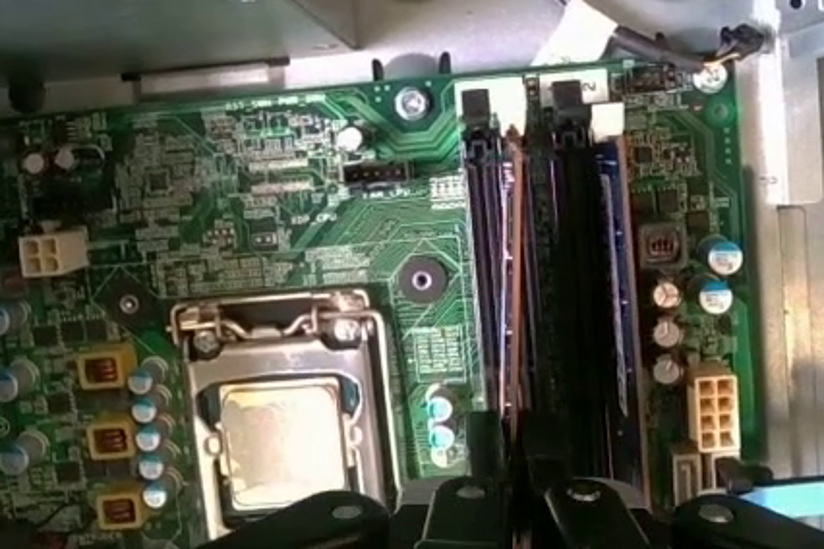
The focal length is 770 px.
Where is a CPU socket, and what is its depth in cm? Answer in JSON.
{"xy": [289, 370], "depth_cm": 18.9}
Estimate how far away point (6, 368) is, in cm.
19.3
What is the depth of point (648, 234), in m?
0.181
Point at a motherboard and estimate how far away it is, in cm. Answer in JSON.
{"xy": [130, 331], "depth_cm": 19.4}
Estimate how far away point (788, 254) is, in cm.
20.2
